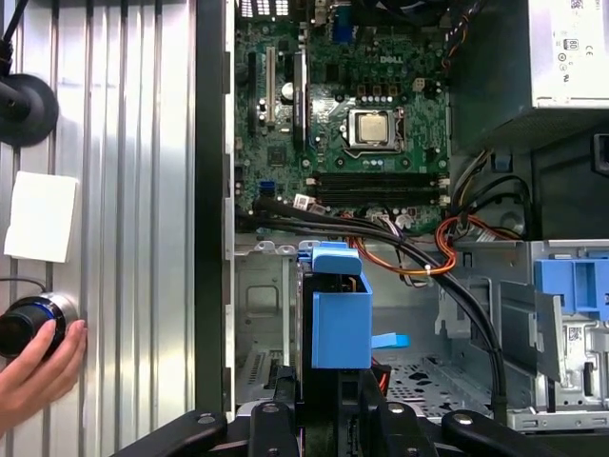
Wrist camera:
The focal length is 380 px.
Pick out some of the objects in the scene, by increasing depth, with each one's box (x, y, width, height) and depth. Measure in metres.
- black cable bundle: [238, 198, 269, 226]; 0.367 m
- white square paper: [4, 171, 74, 92]; 0.422 m
- green motherboard: [235, 21, 213, 208]; 0.425 m
- silver CPU processor: [345, 109, 58, 49]; 0.425 m
- black round lamp base: [0, 74, 59, 73]; 0.426 m
- black cable bundle: [450, 175, 87, 65]; 0.428 m

